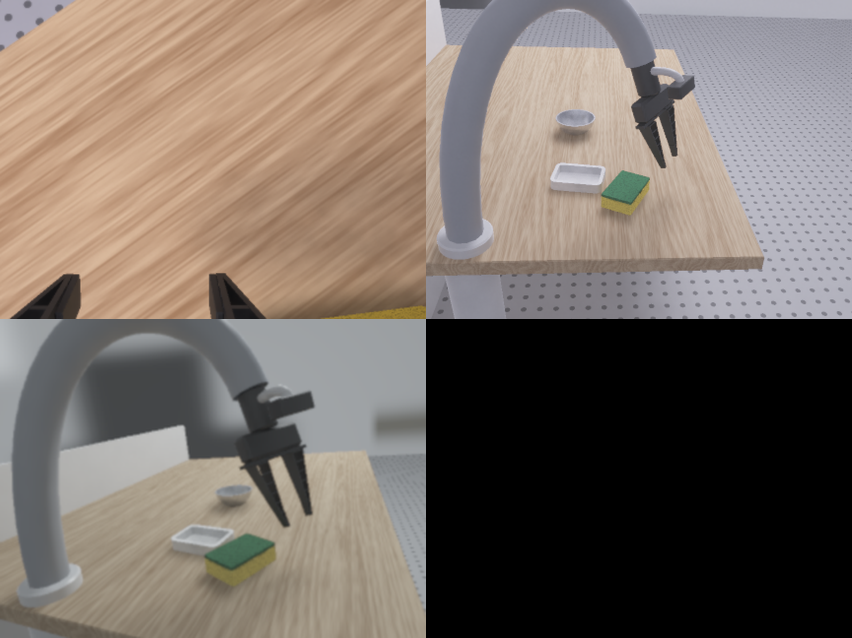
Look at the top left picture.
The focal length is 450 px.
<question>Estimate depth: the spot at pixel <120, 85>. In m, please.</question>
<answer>Approximately 0.227m.</answer>
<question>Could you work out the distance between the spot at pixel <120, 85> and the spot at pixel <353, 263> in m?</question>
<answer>Approximately 0.140m.</answer>
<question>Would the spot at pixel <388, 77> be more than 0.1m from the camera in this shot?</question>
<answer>Yes.</answer>
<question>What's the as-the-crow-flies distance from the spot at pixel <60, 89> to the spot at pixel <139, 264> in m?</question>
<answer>Approximately 0.098m.</answer>
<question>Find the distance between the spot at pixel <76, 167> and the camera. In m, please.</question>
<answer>Approximately 0.221m.</answer>
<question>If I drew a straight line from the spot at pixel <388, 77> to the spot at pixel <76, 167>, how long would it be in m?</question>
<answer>Approximately 0.161m.</answer>
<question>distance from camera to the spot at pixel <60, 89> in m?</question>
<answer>Approximately 0.226m.</answer>
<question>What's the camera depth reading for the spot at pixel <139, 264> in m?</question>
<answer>Approximately 0.216m.</answer>
